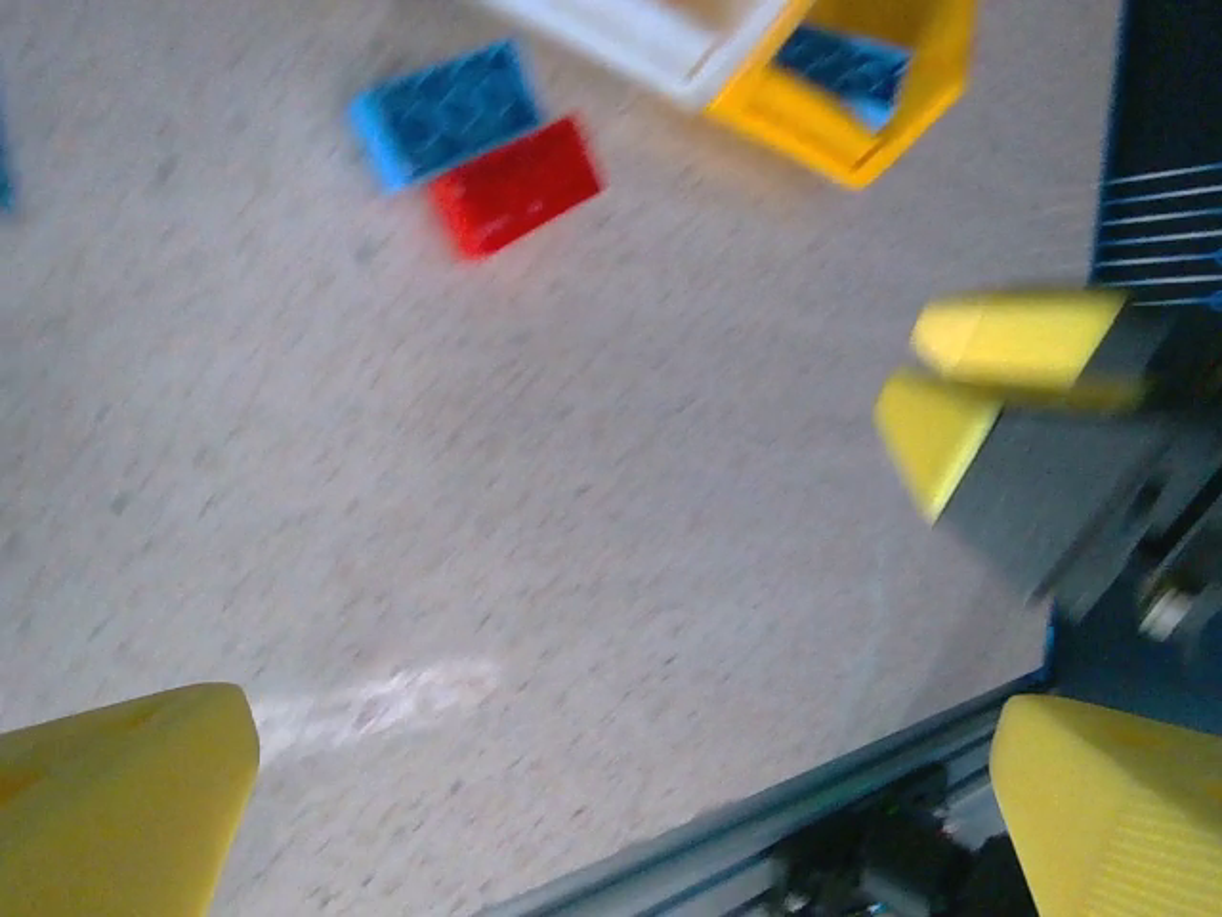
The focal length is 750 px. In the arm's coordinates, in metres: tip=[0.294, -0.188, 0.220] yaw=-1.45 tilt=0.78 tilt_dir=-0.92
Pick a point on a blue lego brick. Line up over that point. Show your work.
Blue lego brick: pixel (430, 119)
Spot straight below the gripper: (232, 507)
Gap right in the image: about 0.063 m
Gap up in the image: about 0.132 m
Image right, in the arm's axes = (cos(yaw), sin(yaw)) = (cos(-1.45), sin(-1.45)) = (0.121, -0.993)
Image up, in the arm's axes = (-sin(yaw), cos(yaw)) = (0.993, 0.121)
Move = gap right * image right + gap up * image up = 0.063 * (0.121, -0.993) + 0.132 * (0.993, 0.121) = (0.139, -0.047) m
Target = tip + move = (0.294, -0.188) + (0.139, -0.047) = (0.433, -0.235) m
Length of the move = sqrt(0.139^2 + (-0.047)^2) = 0.147 m
Lined up before the move (within 0.02 m)? 0.147 >= 0.02, so no
